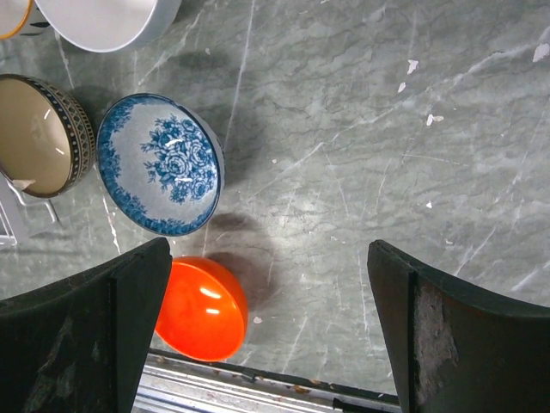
The along-axis distance from the fingertips to the cream brown-rimmed bowl at pixel (46, 133) works out to 198 millimetres.
The gap from the gripper tips to the orange-red bowl at pixel (203, 317) is around 251 millimetres.
The blue-and-white floral bowl at pixel (159, 154) sits 215 millimetres from the gripper's fingertips.
To line up with the cream brown-rimmed bowl at pixel (46, 133), the gripper must shift left.
